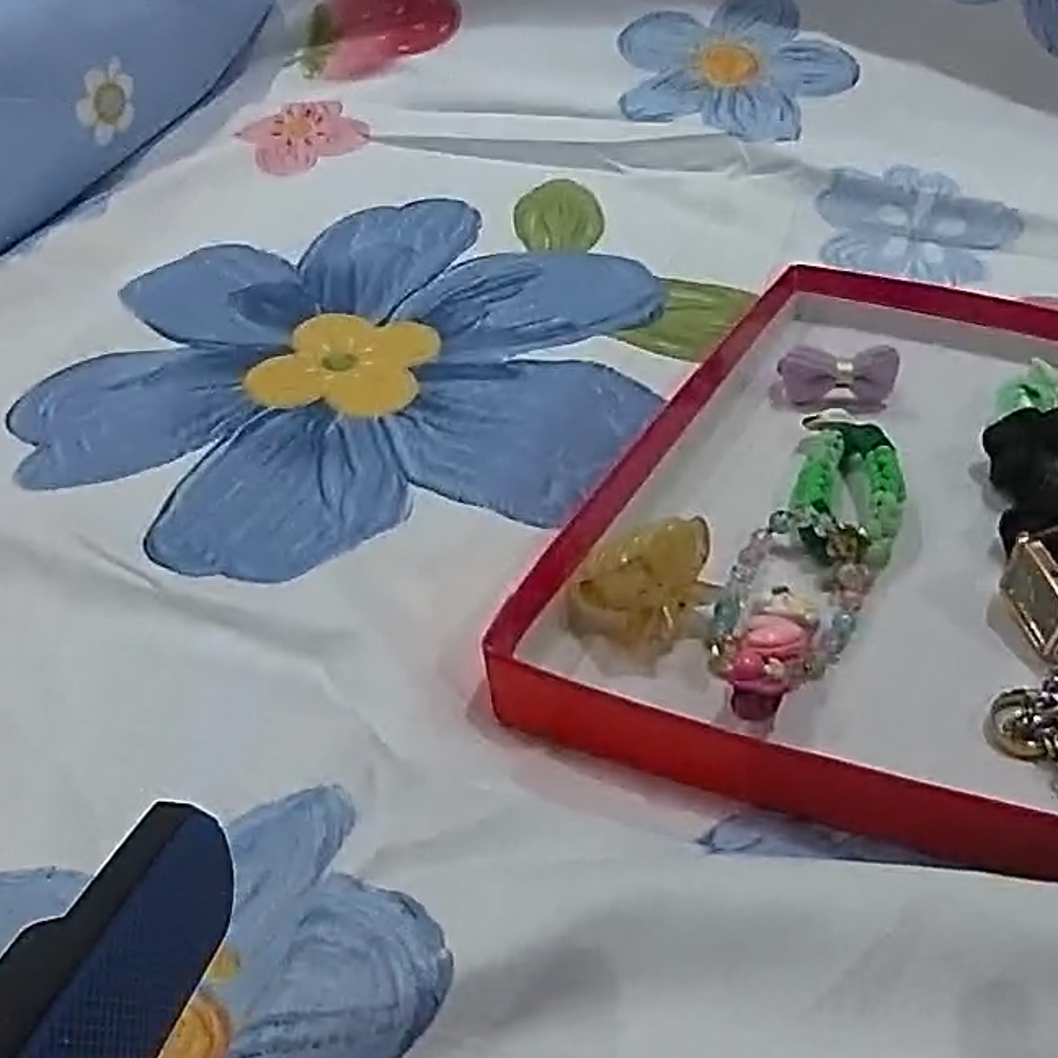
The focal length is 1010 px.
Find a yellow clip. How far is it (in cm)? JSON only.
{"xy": [640, 572], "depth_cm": 28.9}
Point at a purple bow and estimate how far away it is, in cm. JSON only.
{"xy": [830, 373], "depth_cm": 40.5}
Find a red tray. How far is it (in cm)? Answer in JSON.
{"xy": [536, 596], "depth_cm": 29.3}
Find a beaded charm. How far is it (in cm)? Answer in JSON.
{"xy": [774, 644], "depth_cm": 27.8}
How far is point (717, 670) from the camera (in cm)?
29.0
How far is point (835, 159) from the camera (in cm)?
54.4
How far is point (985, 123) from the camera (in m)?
0.56
